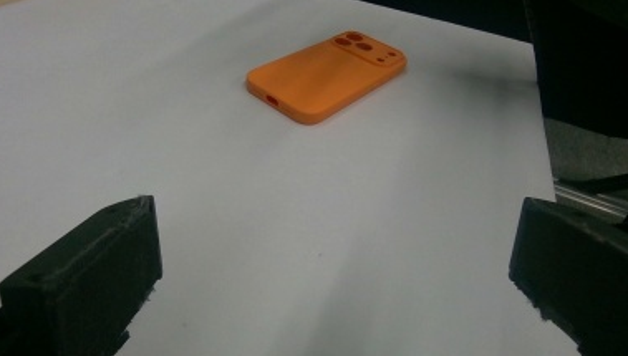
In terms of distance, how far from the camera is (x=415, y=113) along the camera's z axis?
296 mm

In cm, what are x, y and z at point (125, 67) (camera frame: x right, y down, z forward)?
(-15.2, -8.9, 28.4)

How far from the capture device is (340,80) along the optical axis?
294mm

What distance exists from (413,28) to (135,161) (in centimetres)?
35.2

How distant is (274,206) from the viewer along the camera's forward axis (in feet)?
0.667

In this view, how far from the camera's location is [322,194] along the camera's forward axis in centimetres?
21.6

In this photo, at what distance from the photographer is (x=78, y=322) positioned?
2.30 inches

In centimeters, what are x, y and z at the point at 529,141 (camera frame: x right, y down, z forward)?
(17.2, -2.9, 29.2)

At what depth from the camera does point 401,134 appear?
27.2 centimetres

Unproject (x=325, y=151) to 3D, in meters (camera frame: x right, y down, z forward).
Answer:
(0.008, -0.018, 0.245)

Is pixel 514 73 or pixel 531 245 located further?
pixel 514 73

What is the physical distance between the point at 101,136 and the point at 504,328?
0.251 metres

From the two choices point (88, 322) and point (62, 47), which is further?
point (62, 47)

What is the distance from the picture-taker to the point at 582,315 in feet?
0.226

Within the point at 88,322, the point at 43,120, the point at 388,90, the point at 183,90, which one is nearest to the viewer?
the point at 88,322

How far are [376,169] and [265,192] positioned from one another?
0.252ft

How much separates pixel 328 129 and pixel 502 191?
0.410ft

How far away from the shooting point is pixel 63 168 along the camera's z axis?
20.0cm

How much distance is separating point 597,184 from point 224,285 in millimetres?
2011

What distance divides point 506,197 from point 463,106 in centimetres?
10.7

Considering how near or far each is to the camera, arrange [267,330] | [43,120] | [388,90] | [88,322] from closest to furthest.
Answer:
[88,322] < [267,330] < [43,120] < [388,90]

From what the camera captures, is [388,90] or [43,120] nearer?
[43,120]

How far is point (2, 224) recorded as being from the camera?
0.169 metres
